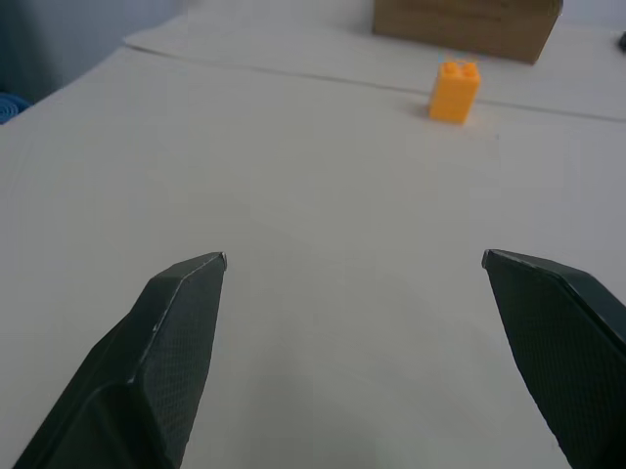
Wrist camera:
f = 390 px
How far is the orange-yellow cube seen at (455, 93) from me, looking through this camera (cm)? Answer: 30.6
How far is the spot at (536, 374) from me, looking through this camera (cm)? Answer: 7.7
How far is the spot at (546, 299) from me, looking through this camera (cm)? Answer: 7.5
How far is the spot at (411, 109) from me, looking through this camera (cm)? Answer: 32.3
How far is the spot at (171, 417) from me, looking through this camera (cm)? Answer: 6.4
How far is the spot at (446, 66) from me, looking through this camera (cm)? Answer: 30.9
